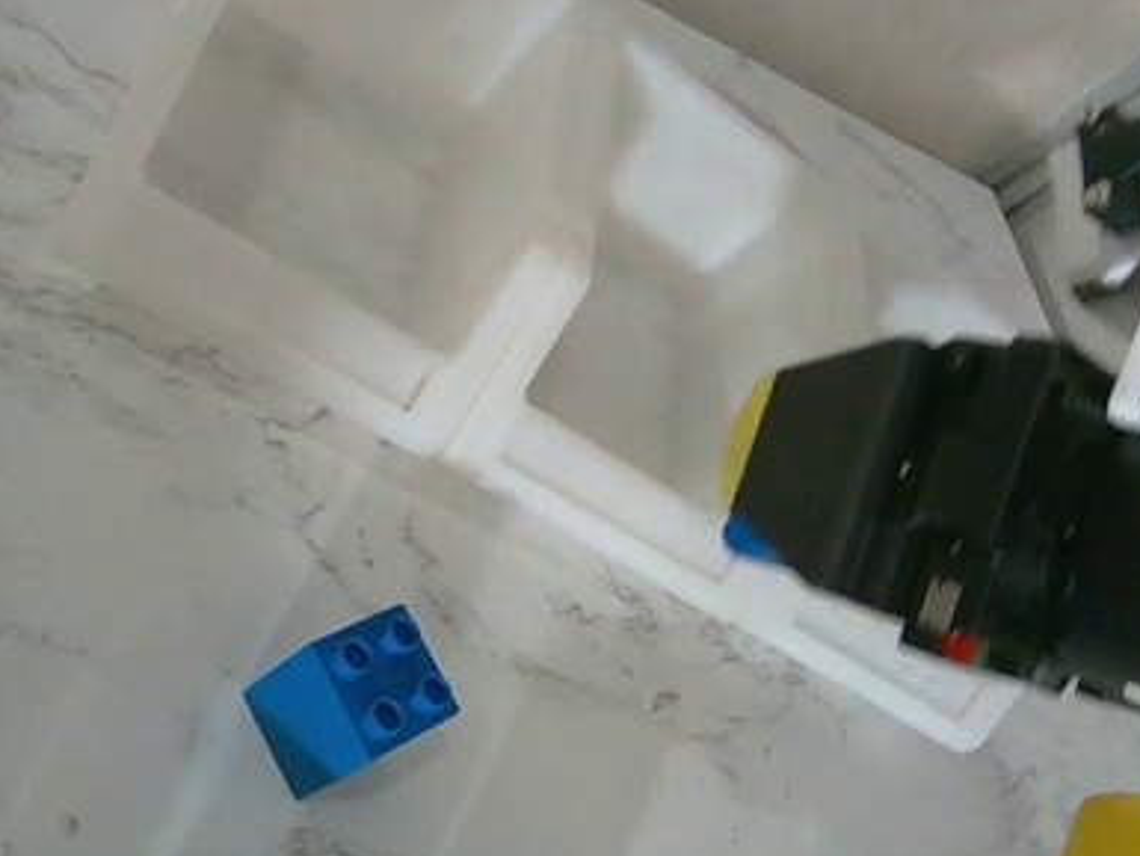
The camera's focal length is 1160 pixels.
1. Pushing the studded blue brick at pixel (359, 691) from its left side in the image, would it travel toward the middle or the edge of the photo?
the middle
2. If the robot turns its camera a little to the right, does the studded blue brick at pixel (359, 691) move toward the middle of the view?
no
